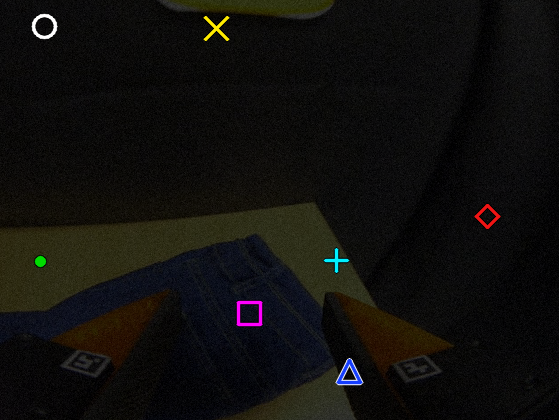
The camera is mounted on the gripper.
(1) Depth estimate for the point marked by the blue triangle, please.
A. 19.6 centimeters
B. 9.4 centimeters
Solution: B
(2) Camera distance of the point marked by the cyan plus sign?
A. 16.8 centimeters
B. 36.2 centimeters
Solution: B
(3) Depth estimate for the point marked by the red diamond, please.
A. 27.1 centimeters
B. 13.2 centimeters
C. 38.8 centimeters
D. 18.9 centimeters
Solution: C
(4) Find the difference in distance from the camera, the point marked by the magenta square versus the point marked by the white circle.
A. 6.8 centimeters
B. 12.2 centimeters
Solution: B
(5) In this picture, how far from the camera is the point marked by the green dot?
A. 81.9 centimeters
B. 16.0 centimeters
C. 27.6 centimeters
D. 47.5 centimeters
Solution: C
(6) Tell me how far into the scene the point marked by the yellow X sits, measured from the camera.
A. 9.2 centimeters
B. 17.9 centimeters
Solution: B
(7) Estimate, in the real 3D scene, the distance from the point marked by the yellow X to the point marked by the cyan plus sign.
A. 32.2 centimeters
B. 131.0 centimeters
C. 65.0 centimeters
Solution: A
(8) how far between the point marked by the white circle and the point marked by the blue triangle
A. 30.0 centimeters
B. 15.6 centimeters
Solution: A
